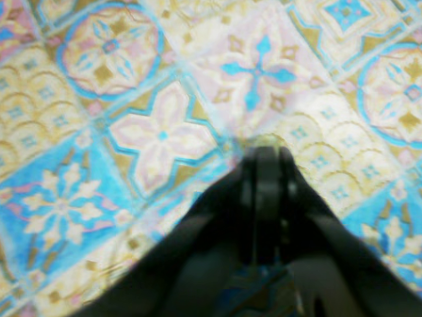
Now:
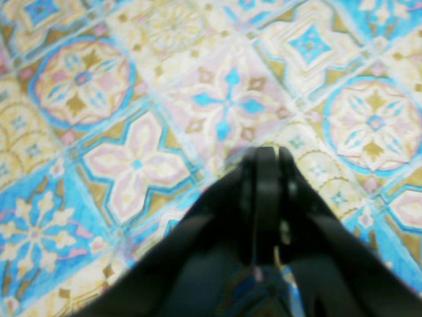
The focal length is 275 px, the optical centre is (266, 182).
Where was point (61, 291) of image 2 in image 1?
[88, 263]
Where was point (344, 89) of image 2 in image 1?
[382, 57]
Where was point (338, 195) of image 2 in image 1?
[370, 167]
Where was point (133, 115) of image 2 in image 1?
[160, 85]
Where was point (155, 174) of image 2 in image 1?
[181, 145]
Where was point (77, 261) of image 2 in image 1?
[103, 233]
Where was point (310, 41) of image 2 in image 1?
[348, 6]
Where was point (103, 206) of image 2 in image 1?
[129, 178]
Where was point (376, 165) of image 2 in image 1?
[412, 136]
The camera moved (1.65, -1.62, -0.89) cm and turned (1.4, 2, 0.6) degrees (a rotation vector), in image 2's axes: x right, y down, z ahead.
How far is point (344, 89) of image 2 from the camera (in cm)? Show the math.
Same point in image 1: (382, 57)
Lens distortion: small
Without the rotation = (382, 57) rotated by (-1.4, -2, -0.6) degrees = (368, 66)
Disparity in x = 368 - 344 = 24 px
Pixels from centre = 368 - 266 = 102 px
Depth = (focal length * move right - pixels from centre * move ahead) / disparity = (275 * 1.65 - 102 * (-0.89)) / 24 = (453.75 - (-90.78)) / 24 = 544.53 / 24 = 22.7 cm
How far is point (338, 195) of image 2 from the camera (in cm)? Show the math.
Same point in image 1: (370, 167)
Lens distortion: small
Without the rotation = (370, 167) rotated by (-1.4, -2, -0.6) degrees = (359, 173)
Disparity in y = 173 - 195 = -22 px
Pixels from centre = 173 - 182 = -9 px
Depth = (focal length * move down - pixels from centre * move ahead) / disparity = (275 * (-1.62) - (-9) * (-0.89)) / (-22) = (-445.5 - 8.01) / (-22) = -453.51 / (-22) = 20.6 cm
